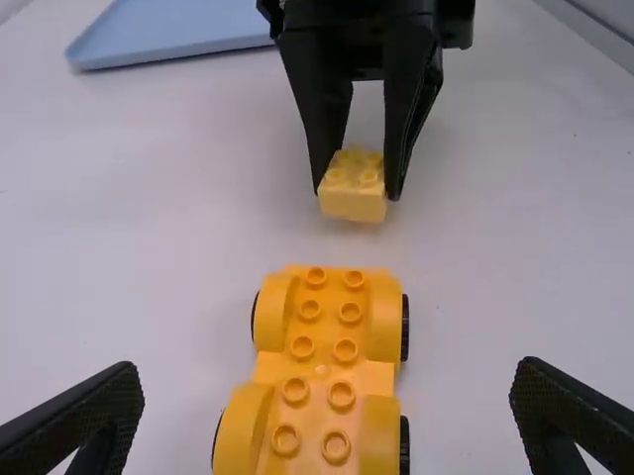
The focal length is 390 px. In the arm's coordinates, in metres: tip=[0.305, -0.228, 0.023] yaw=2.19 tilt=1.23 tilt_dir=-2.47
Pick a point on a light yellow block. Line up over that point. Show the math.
Light yellow block: at (351, 192)
Spot straight below the gripper: (346, 434)
Offset right in the image ≈ 0.007 m
Offset up in the image ≈ 0.105 m
Image right, in the arm's axes = (cos(yaw), sin(yaw)) = (cos(2.19), sin(2.19)) = (-0.580, 0.814)
Image up, in the arm's axes = (-sin(yaw), cos(yaw)) = (-0.814, -0.580)
Move = offset right × image right + offset up × image up = 0.007 × (-0.580, 0.814) + 0.105 × (-0.814, -0.580) = (-0.090, -0.055) m
Goal = tip + move = (0.305, -0.228) + (-0.090, -0.055) = (0.215, -0.283) m
Distance to move = √((-0.090)² + (-0.055)²) = 0.105 m
Lined up before moving (within 0.02 m)? 0.105 ≥ 0.02, so no
